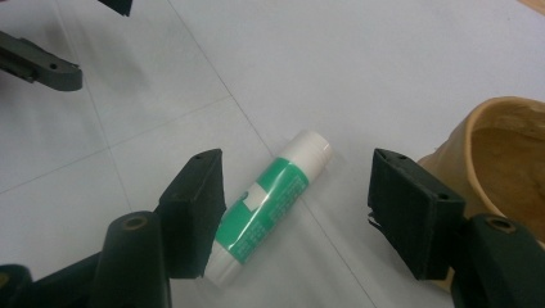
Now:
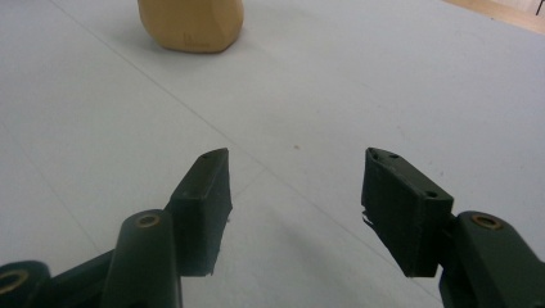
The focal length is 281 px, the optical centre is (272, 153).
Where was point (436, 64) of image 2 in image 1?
out of view
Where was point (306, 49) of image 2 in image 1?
out of view
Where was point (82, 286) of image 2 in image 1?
on the gripper
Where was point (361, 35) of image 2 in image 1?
out of view
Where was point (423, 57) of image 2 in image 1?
out of view
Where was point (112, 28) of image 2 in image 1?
[326, 190]
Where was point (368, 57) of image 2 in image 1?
out of view
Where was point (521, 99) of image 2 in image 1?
out of view
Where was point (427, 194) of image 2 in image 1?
on the gripper
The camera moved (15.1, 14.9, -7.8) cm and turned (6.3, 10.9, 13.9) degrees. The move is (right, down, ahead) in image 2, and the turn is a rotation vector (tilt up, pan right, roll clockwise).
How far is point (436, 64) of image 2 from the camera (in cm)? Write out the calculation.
Same point in image 1: out of view, so can't triangulate
Depth by eye ≈ 23.6 cm
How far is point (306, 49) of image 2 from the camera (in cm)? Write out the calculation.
Same point in image 1: out of view, so can't triangulate
Depth by eye ≈ 24.1 cm
